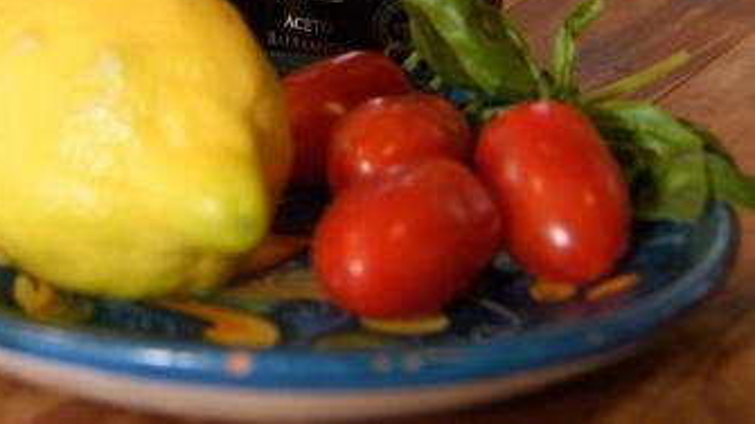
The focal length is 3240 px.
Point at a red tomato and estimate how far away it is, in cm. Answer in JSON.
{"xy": [406, 240], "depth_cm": 67.8}
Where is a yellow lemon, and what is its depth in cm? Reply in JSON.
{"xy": [109, 125], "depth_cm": 67.8}
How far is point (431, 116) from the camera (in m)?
0.720
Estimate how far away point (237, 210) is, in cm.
67.2
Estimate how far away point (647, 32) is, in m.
0.968
